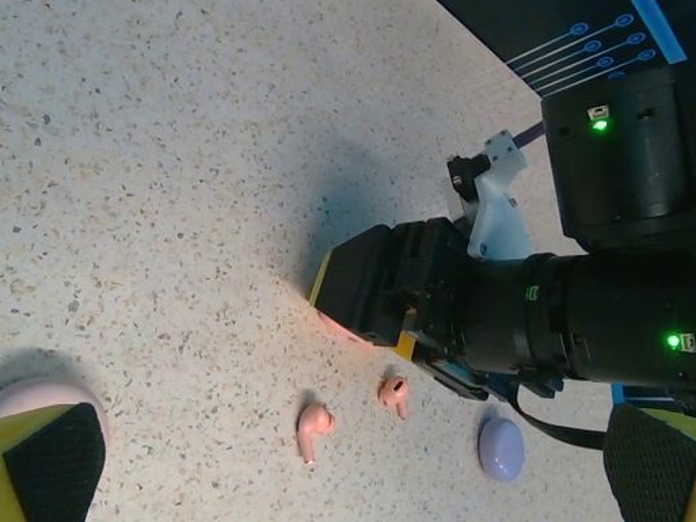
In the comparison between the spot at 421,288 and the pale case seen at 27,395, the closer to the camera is the pale case seen at 27,395.
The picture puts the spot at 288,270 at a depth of 31.8 cm.
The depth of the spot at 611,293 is 20.9 cm.
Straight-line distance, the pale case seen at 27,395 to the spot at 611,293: 22.6 cm.
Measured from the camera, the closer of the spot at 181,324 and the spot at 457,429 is the spot at 181,324.
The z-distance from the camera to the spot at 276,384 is 29.8 cm.
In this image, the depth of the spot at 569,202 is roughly 20.7 cm.
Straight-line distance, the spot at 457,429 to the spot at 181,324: 24.7 cm.
